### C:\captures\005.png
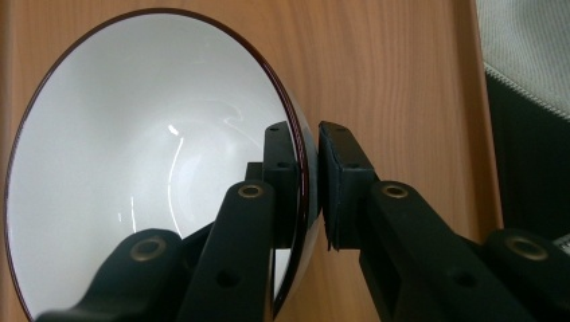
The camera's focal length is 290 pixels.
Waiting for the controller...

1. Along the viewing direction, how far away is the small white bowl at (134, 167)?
15.5 cm
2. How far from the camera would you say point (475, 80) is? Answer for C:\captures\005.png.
15.2 cm
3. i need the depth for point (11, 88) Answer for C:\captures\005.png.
16.8 cm
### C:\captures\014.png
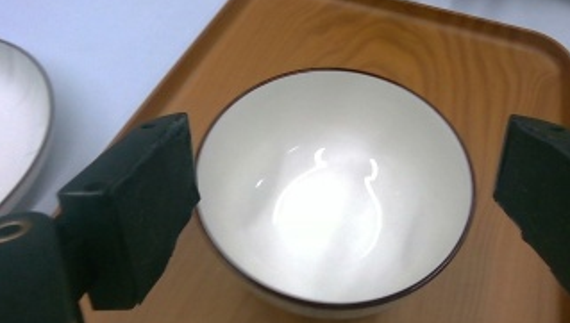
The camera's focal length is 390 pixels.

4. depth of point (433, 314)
18.4 cm
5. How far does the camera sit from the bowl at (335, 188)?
20.3 cm
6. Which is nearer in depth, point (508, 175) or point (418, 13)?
Point (508, 175)
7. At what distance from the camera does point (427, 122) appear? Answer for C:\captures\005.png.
15.5 cm
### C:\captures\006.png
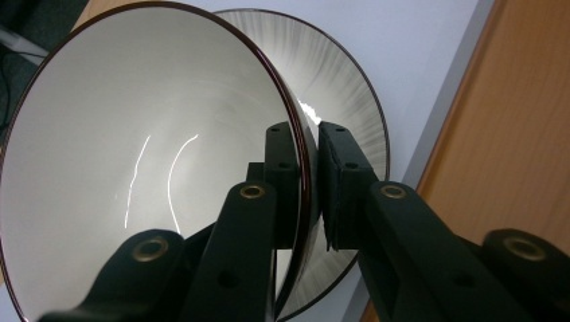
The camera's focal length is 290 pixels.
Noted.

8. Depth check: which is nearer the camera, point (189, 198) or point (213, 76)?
Point (213, 76)
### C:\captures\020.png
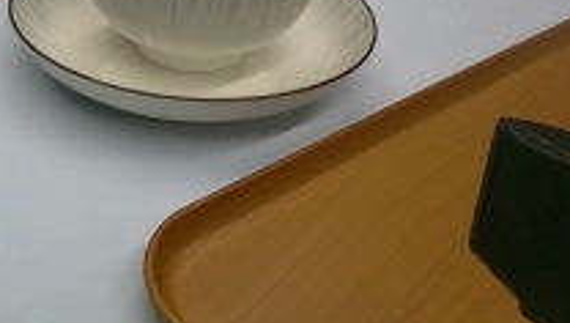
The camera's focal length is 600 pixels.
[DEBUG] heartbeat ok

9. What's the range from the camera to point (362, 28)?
31.1 cm
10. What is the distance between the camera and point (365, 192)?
24.6 cm
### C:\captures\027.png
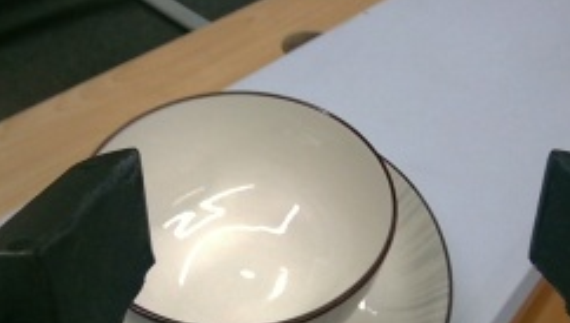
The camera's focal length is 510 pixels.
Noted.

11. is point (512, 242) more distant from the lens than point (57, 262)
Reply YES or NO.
YES
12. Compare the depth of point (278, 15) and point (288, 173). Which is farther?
Point (278, 15)
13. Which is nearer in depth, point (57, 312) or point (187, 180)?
Point (57, 312)
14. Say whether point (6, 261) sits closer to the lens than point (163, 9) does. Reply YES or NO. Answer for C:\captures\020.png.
YES
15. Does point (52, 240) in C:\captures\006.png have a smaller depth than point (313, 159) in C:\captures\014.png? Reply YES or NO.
YES
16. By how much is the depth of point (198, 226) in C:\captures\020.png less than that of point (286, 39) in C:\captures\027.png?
23.2 cm
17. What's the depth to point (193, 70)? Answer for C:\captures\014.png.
28.5 cm
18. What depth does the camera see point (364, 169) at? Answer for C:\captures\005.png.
8.1 cm
